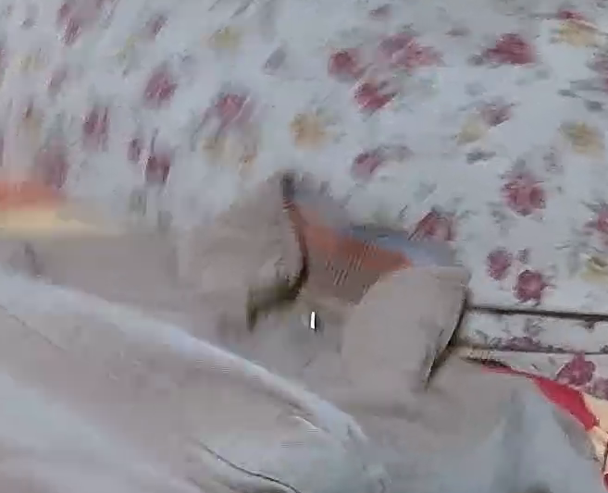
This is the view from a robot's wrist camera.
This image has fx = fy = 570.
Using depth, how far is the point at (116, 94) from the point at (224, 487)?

~362 mm

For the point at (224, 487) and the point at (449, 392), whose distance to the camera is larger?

The point at (449, 392), I'd say.

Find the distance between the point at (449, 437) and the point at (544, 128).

~210 mm

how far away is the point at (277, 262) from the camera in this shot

Estimated at 333 mm.

